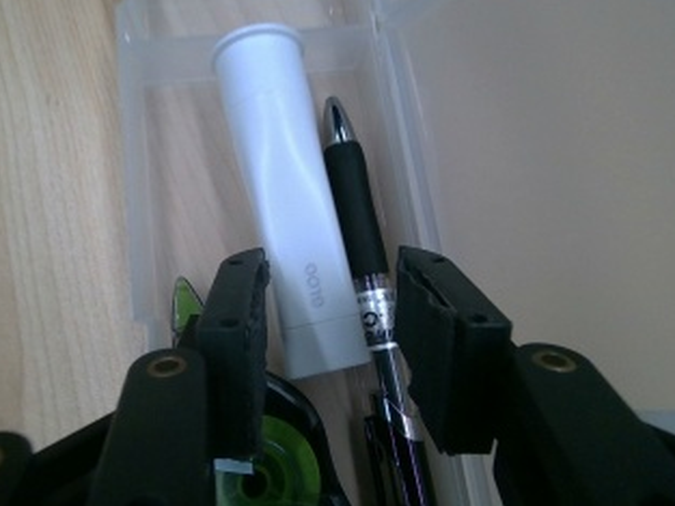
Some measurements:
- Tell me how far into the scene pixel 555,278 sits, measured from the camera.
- It's 5.8 in away.
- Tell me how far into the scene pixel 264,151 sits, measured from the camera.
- It's 4.6 in away.
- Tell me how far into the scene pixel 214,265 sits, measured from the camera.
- It's 5.2 in away.
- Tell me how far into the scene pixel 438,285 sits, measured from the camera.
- It's 3.3 in away.
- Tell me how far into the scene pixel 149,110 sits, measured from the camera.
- It's 5.4 in away.
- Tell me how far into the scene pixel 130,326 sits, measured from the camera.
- It's 4.9 in away.
